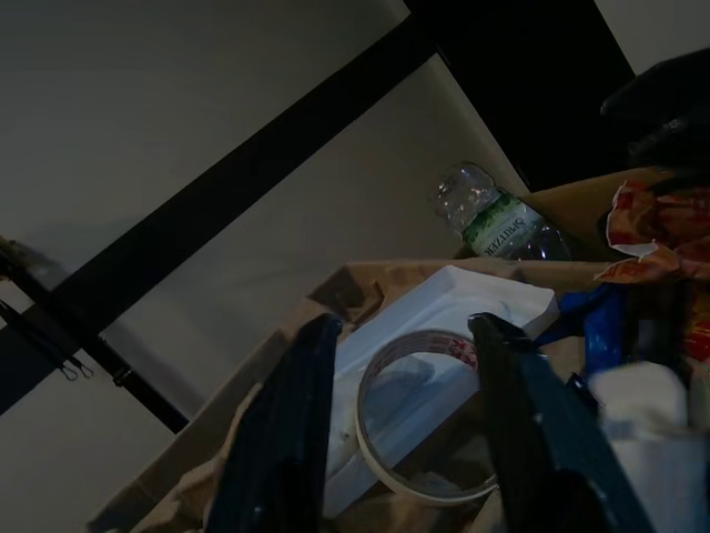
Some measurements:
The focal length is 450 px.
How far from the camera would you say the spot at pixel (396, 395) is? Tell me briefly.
I'd say 23.3 centimeters.
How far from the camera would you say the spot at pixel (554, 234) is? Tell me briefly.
I'd say 39.4 centimeters.
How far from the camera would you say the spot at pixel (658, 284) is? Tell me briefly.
I'd say 21.1 centimeters.
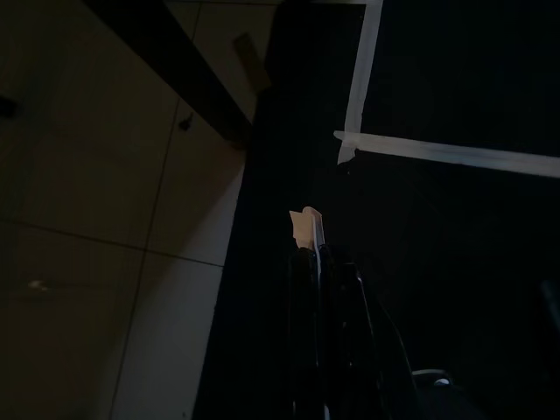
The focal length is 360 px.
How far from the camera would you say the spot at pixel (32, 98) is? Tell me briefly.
I'd say 88.0 centimeters.
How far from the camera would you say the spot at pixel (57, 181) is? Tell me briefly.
I'd say 84.1 centimeters.
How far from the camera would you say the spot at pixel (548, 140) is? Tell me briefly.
I'd say 64.1 centimeters.
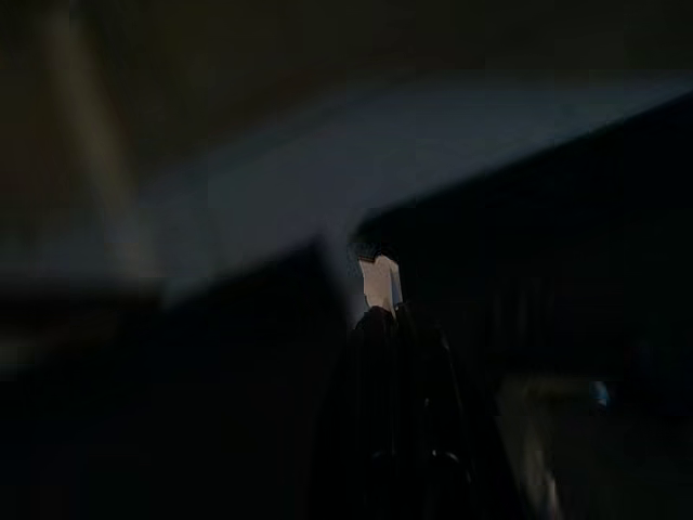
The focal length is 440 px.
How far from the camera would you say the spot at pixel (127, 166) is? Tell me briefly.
I'd say 79.3 centimeters.
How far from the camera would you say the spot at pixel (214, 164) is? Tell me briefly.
I'd say 76.9 centimeters.
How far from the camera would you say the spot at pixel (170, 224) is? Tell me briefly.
I'd say 77.1 centimeters.
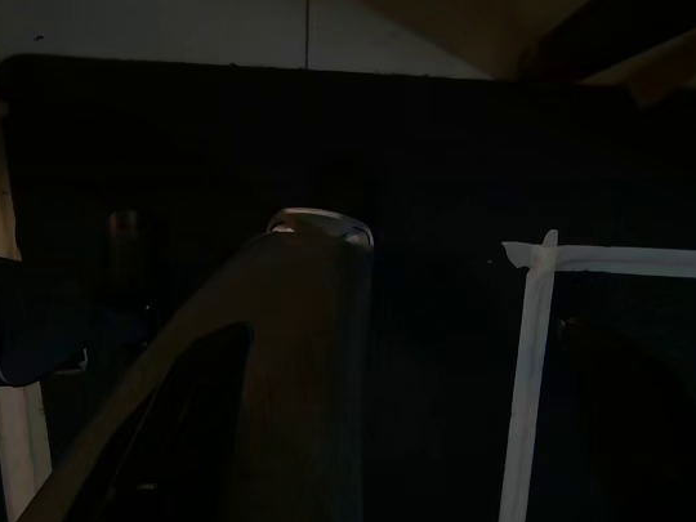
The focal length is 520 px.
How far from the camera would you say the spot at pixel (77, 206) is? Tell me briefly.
I'd say 61.8 centimeters.
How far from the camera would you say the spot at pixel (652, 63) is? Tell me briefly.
I'd say 58.9 centimeters.
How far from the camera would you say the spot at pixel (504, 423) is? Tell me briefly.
I'd say 66.8 centimeters.
